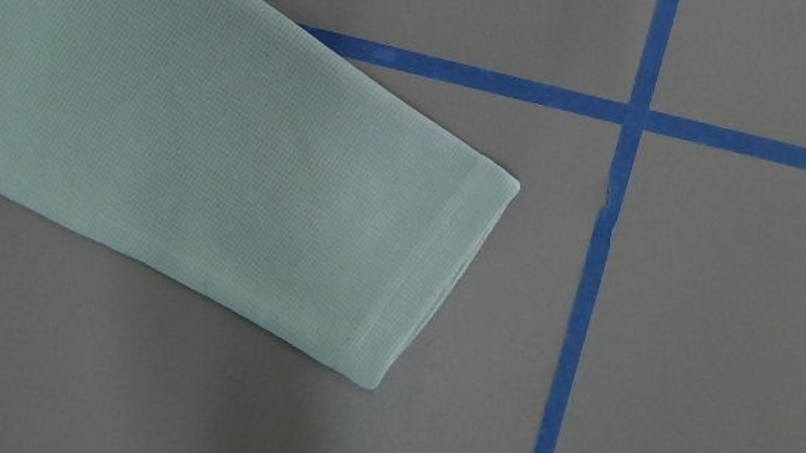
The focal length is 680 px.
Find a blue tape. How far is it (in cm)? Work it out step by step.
Pixel: (351, 46)
Endpoints: (319, 39), (622, 114)
Span in pixels = sqrt((622 - 319)^2 + (114 - 39)^2) = 312 px
Real span: about 14.6 cm
Depth = focal length * real span / span in pixels = 680 * 14.6 / 312 = 31.8 cm
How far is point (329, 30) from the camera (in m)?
0.315
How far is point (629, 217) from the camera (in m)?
0.324
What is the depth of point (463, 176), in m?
0.322
